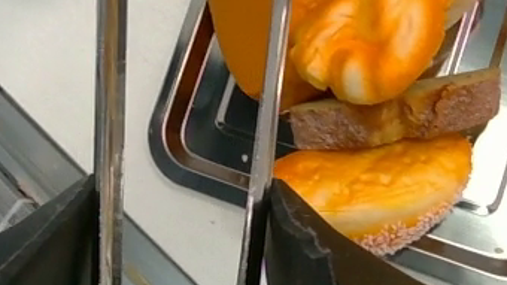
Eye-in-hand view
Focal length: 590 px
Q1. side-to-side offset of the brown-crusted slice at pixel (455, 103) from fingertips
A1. right 4.9 in

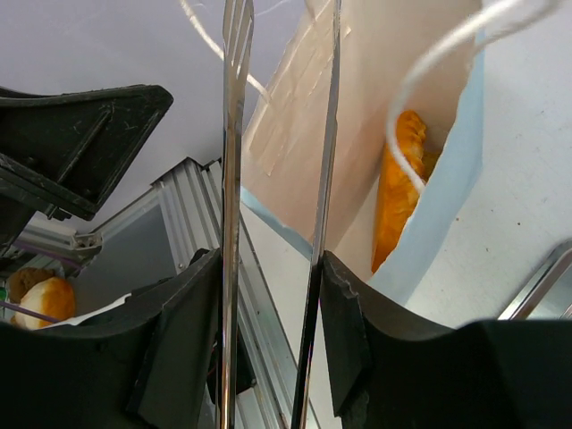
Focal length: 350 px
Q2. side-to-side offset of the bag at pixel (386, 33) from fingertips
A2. right 3.6 in

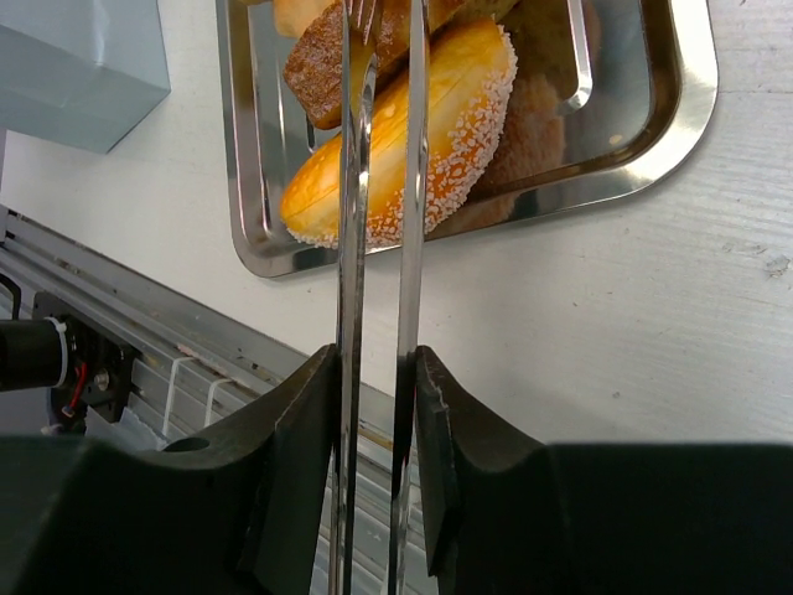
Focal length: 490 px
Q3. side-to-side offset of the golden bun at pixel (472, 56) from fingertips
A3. right 1.3 in

